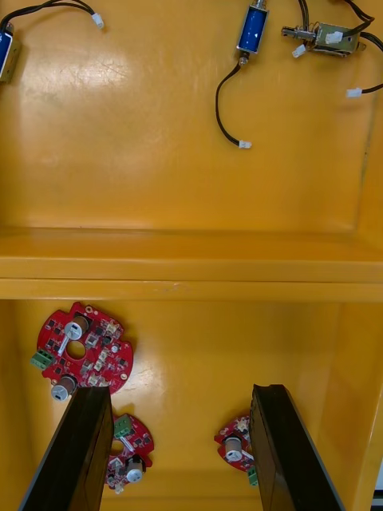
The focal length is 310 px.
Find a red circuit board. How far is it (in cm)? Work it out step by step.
Pixel: (113, 371)
Edges: (38, 339), (132, 353)
Apparent size = √((132 − 38)² + (353 − 339)²) = 95 px
Real size ≈ 8.9 cm
Depth = focal length × real size ÷ apparent size = 310 × 8.9 ÷ 95 = 29.0 cm
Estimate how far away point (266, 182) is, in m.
0.256
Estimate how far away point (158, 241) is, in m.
0.241
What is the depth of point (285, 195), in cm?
25.9
